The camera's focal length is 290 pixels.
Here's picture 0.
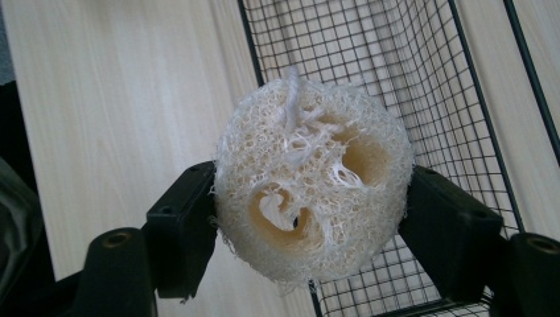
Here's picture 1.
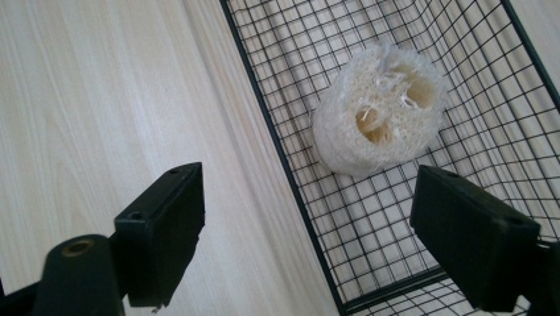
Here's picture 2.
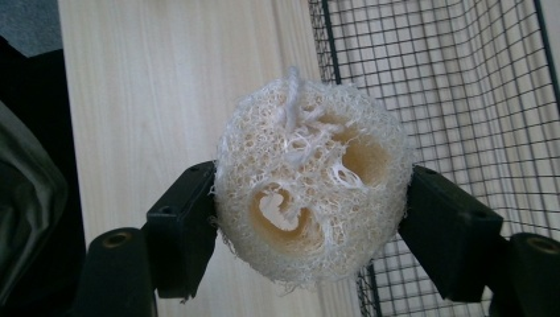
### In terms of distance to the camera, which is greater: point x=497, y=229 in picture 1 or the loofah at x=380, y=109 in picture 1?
The loofah at x=380, y=109 in picture 1

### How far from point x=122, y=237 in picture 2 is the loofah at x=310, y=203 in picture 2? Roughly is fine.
Approx. 4 centimeters

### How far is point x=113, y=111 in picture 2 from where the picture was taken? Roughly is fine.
Approx. 28 centimeters

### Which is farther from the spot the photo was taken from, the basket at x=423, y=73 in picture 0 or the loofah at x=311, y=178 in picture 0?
The basket

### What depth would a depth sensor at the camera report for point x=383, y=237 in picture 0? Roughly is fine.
Approx. 7 centimeters

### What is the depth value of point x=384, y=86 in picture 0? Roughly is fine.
Approx. 28 centimeters

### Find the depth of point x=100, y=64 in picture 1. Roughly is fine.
Approx. 24 centimeters

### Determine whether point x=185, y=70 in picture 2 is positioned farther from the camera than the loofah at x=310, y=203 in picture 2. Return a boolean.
True

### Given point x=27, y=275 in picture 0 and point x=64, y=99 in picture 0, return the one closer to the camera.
Point x=64, y=99 in picture 0

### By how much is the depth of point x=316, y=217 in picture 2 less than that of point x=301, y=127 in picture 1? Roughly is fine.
16 centimeters

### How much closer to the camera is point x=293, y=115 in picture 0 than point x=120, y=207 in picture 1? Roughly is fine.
16 centimeters

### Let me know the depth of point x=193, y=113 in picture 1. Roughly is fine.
Approx. 24 centimeters

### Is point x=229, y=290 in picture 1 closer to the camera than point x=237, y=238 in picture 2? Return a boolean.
False

